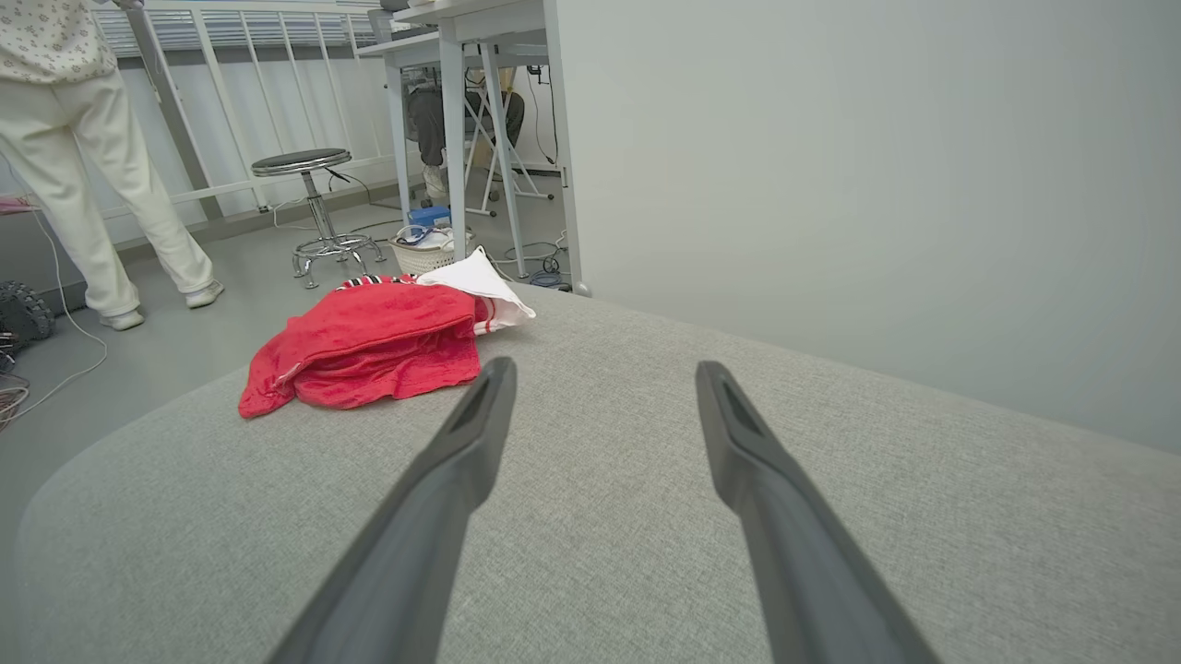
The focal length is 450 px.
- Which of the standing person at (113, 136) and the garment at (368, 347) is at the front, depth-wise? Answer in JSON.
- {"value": "garment"}
